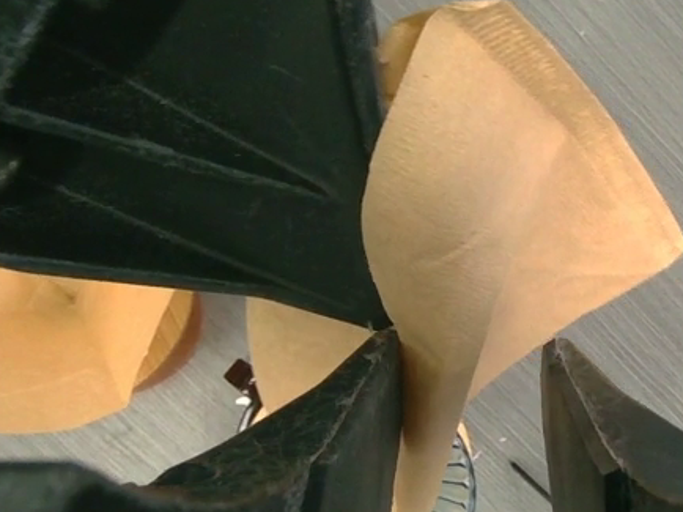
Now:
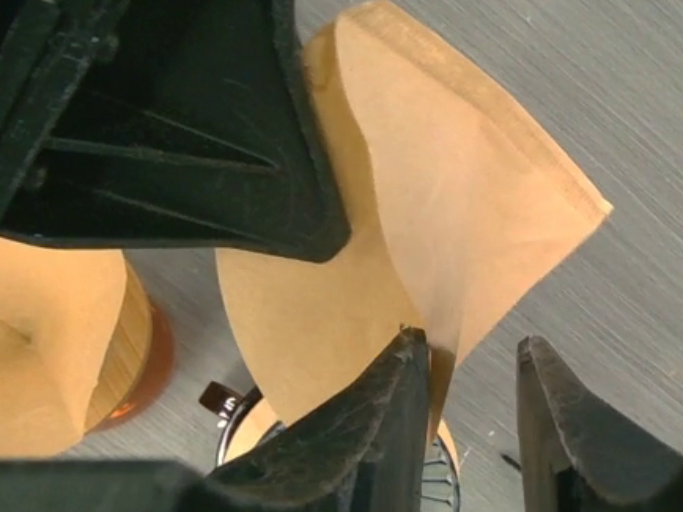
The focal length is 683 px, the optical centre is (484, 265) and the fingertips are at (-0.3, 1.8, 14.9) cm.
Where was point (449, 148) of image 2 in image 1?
[531, 166]
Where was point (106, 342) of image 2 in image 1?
[159, 313]
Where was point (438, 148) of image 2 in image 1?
[520, 165]
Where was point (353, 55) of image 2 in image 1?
[441, 57]
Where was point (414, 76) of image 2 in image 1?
[510, 89]
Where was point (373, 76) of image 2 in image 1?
[461, 84]
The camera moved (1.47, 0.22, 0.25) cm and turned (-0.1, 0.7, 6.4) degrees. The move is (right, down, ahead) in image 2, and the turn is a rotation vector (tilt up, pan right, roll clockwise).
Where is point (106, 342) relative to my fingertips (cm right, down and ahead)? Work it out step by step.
Match in image 1: (159, 313)
Lens distortion: small
Without the rotation = (159, 313) rotated by (0.1, -0.7, -6.4) degrees = (156, 349)
Shift in x = 156 - 106 = 50 px
Pixels from centre = 156 - 484 = -328 px
Depth = (focal length * move right - pixels from centre * move ahead) / shift = (683 * 1.47 - (-328) * 0.25) / 50 = (1004.01 - (-82)) / 50 = 1086.01 / 50 = 21.7 cm
Right of the camera ≈ -12.2 cm
Down from the camera ≈ 2.5 cm
From the fingertips = (right, down, depth) - fingertips = (-12.2, 2.5, 21.7) - (-0.3, 1.8, 14.9) = (-11.9, 0.7, 6.8) cm
Is that point where the fingertips would close? no
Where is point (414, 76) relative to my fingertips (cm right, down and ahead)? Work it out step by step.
Match in image 1: (510, 89)
Lens distortion: small
Without the rotation = (510, 89) rotated by (0.1, -0.7, -6.4) degrees = (482, 86)
Shift in x = 482 - 414 = 68 px
Pixels from centre = 482 - 484 = -2 px
Depth = (focal length * move right - pixels from centre * move ahead) / shift = (683 * 1.47 - (-2) * 0.25) / 68 = (1004.01 - (-0.5)) / 68 = 1004.51 / 68 = 14.8 cm
Right of the camera = (x - centre x) * depth / focal length = (414 - 484) * 14.8 / 683 = -1.5 cm
Down from the camera = (y - centre y) * depth / focal length = (76 - 265) * 14.8 / 683 = -4.1 cm
From the fingertips = (right, down, depth) - fingertips = (-1.5, -4.1, 14.8) - (-0.3, 1.8, 14.9) = (-1.2, -5.9, -0.1) cm
Is that point where the fingertips would close? no
